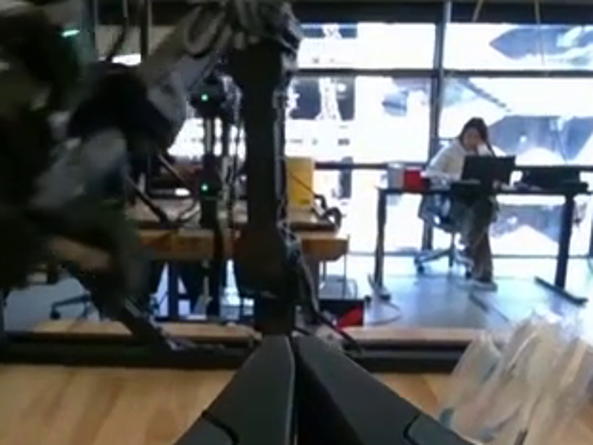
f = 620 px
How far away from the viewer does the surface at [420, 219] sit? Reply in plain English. The surface at [420, 219] sits about 4120 millimetres away.
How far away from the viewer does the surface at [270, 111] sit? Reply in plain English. The surface at [270, 111] sits about 678 millimetres away.
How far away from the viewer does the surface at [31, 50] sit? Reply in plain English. The surface at [31, 50] sits about 375 millimetres away.
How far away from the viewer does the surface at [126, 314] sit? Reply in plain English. The surface at [126, 314] sits about 726 millimetres away.
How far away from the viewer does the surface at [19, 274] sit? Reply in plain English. The surface at [19, 274] sits about 343 millimetres away.
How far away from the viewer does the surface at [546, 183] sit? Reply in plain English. The surface at [546, 183] sits about 3973 millimetres away.
